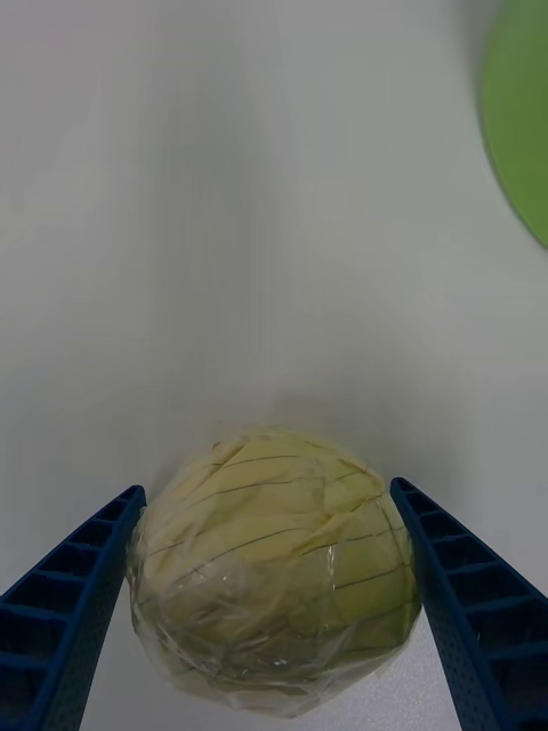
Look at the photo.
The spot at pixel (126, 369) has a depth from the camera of 16 cm.
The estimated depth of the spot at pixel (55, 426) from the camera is 15 cm.
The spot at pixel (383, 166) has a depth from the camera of 16 cm.
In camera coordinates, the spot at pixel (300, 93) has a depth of 17 cm.
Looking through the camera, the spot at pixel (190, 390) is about 15 cm away.
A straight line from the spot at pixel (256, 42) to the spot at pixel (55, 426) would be 16 cm long.
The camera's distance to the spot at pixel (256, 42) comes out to 17 cm.
